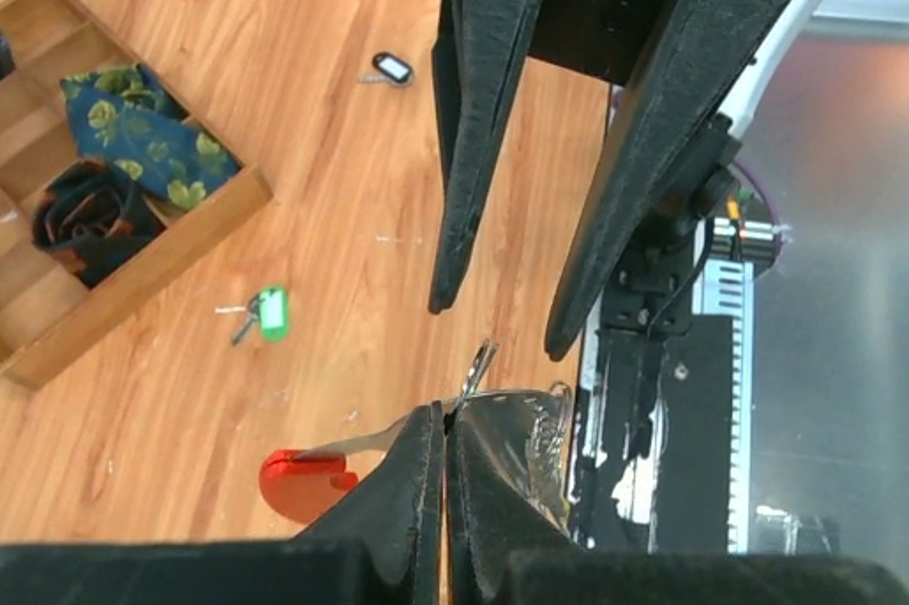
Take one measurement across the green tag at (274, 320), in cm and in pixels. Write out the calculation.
Real size: about 4.6 cm
Edge pixels: (274, 288), (274, 341)
Size in the image = 341 - 288 = 53 px
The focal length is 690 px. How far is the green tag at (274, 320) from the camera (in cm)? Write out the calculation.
Depth = focal length * real size / size in the image = 690 * 4.6 / 53 = 59.9 cm
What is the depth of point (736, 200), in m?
0.581
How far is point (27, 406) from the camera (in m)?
0.565
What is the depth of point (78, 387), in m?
0.568
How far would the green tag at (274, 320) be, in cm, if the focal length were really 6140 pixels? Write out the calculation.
Depth = focal length * real size / size in the image = 6140 * 4.6 / 53 = 532.9 cm
